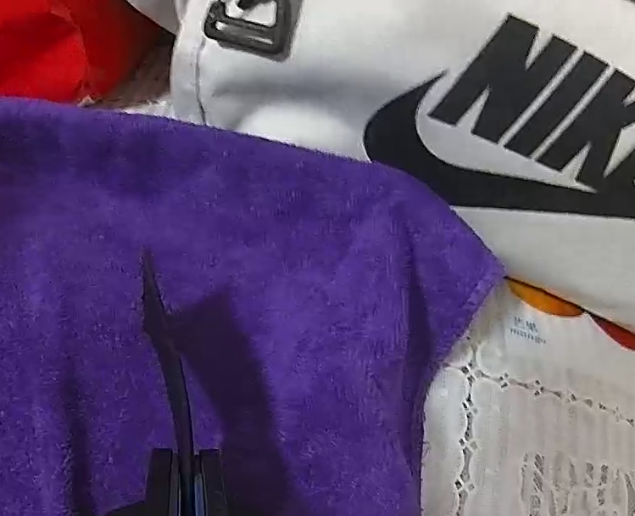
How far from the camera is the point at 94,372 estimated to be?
0.152 metres

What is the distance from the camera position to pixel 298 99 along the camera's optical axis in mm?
177

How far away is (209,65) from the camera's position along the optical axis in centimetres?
17.9

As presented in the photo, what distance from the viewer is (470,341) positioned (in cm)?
18.6

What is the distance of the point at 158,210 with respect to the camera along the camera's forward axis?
0.626ft

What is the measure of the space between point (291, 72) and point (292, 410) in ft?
0.355

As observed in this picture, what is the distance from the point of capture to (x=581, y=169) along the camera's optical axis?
6.22 inches

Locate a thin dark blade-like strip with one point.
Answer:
(170, 348)

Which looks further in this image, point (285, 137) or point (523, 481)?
point (285, 137)

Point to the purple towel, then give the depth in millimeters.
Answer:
(39, 365), 150 millimeters

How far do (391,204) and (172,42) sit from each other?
0.188 m

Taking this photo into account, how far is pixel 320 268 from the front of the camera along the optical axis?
0.172 meters

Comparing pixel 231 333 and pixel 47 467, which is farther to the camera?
pixel 231 333

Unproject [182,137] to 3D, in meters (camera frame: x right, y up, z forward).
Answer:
(-0.047, 0.045, 0.183)

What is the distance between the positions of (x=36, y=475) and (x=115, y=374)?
41 mm

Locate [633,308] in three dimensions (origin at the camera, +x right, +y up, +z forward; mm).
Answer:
(134, -15, 188)

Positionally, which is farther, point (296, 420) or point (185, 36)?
point (185, 36)

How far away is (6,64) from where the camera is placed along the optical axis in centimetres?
20.7

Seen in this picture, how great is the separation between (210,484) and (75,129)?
15.2cm
